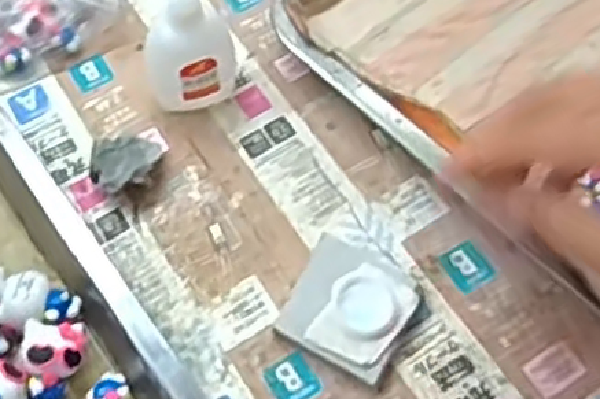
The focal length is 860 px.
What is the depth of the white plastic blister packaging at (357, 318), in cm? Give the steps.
Endpoints: (378, 245), (315, 356)
Actual span: about 5.6 cm
Apparent span = sqrt((378 - 315)^2 + (356 - 245)^2) = 128 px
Distance from the camera = focal length * actual span / apparent span = 860 * 5.6 / 128 = 37.6 cm
